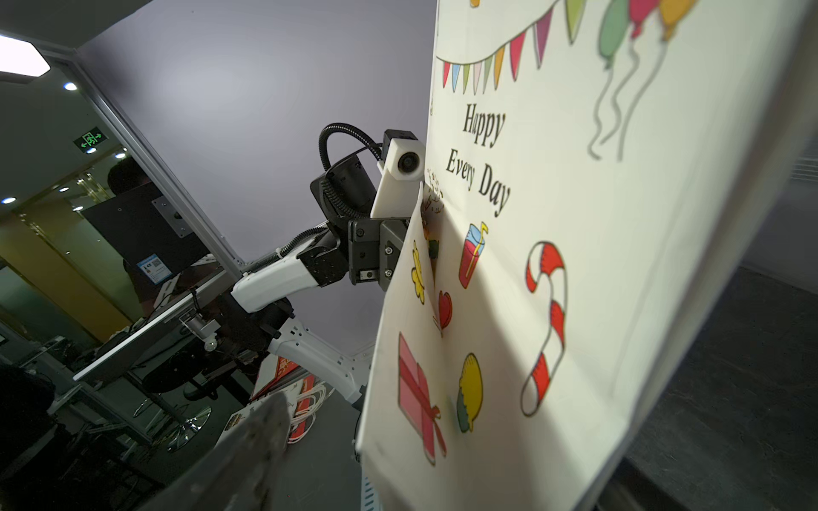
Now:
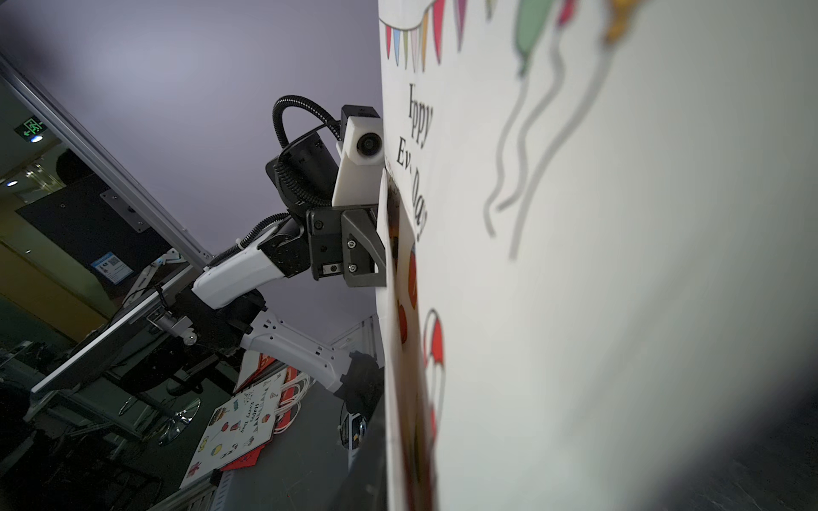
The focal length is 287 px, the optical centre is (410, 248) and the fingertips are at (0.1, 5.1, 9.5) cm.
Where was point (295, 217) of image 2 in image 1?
[334, 230]
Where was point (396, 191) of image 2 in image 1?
[437, 199]
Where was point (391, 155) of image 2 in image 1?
[438, 166]
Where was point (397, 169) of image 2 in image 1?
[446, 177]
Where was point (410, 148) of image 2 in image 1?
[468, 154]
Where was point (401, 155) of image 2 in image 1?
[451, 164]
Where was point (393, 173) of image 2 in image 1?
[439, 181]
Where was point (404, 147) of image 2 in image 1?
[456, 157]
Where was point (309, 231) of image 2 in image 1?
[351, 238]
